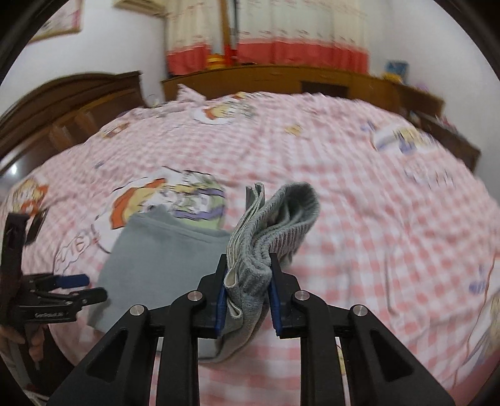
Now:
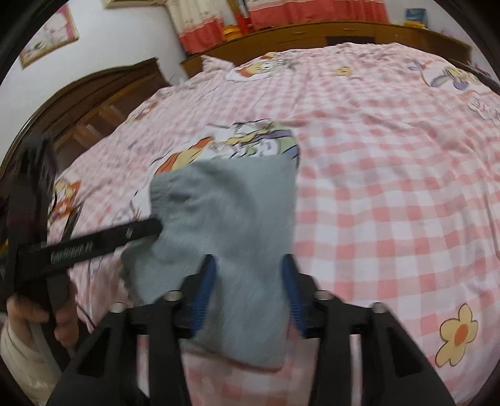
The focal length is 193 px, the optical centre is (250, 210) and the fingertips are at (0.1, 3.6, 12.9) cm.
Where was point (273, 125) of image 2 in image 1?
[212, 183]
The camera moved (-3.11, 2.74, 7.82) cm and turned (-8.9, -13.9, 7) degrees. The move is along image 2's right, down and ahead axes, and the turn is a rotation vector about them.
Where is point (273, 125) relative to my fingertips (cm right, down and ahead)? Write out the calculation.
Same point in image 1: (212, 183)
Lens distortion: too large to triangulate
Estimated depth ≈ 27.9 cm
Right of the camera ≈ 3.7 cm
Down from the camera ≈ -13.2 cm
From the fingertips = (right, down, depth) - fingertips = (3.7, -13.2, 27.9) - (0.1, 3.6, 12.9) = (3.6, -16.8, 15.0) cm
Would the fingertips close on that exact spot? no
